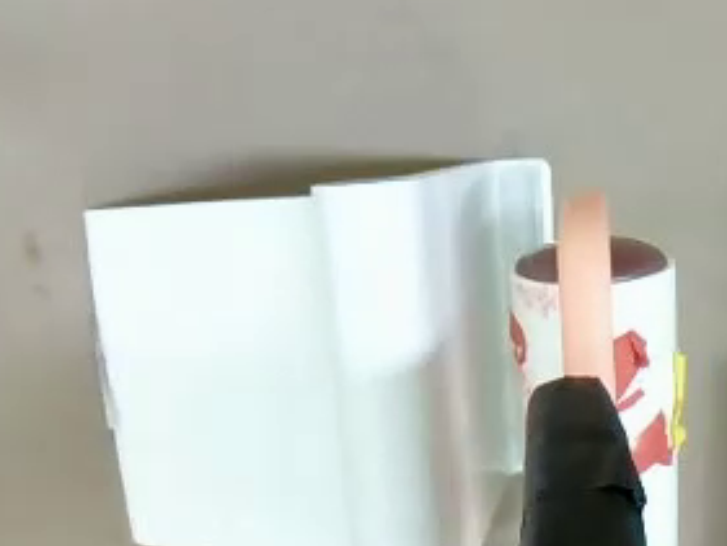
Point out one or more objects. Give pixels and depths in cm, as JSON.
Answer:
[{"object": "white stand", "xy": [296, 381], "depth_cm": 23.8}]

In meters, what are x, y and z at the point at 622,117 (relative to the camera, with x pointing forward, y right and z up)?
(0.322, 0.090, 0.056)

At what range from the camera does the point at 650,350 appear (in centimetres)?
22.8

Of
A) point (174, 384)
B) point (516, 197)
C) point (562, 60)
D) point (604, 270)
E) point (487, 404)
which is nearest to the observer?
point (604, 270)

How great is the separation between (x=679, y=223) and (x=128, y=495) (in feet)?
0.711

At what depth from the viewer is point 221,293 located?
0.247 m

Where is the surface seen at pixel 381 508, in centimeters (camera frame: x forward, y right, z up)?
(21.7, 0.4, -5.5)

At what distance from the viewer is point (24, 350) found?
0.269 meters

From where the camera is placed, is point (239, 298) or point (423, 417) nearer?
point (423, 417)

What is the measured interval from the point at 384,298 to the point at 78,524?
138mm

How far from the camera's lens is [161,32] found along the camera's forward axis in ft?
0.891

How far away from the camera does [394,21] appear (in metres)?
0.293

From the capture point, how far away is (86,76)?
0.873ft

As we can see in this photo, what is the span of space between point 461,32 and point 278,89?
0.064 m

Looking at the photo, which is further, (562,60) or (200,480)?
(562,60)

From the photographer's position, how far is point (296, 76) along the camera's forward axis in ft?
0.939

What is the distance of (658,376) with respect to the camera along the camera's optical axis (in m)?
0.229

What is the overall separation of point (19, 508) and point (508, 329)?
0.520 ft
